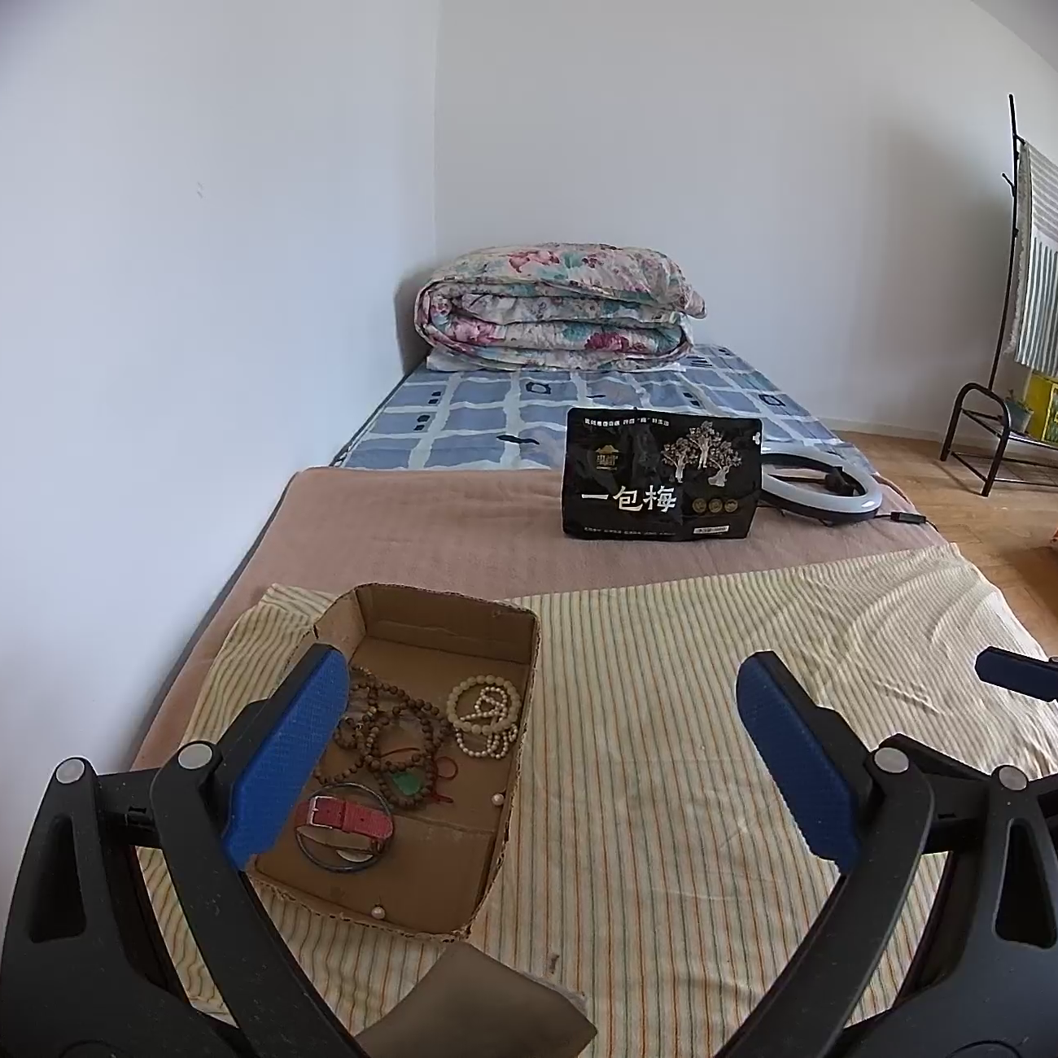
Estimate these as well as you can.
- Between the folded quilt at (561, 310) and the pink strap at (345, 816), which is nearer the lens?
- The pink strap
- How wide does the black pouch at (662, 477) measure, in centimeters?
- 15.0 cm
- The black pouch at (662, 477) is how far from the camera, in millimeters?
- 566 mm
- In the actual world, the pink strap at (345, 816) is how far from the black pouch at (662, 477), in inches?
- 18.5 in
